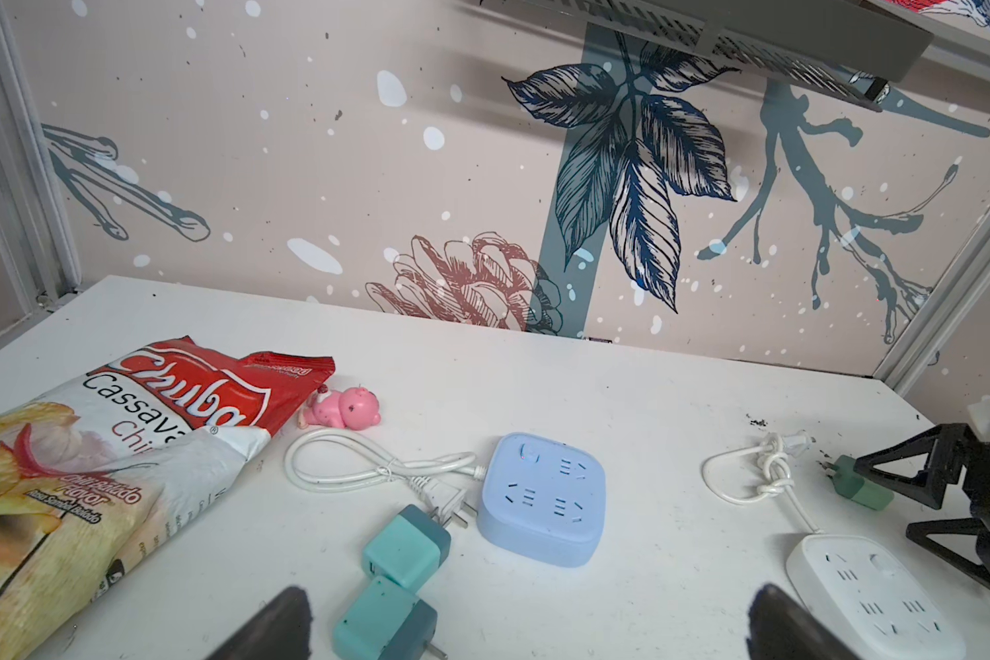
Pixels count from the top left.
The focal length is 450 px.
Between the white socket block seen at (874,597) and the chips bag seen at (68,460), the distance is 0.56 m.
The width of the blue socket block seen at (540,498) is 0.10 m.
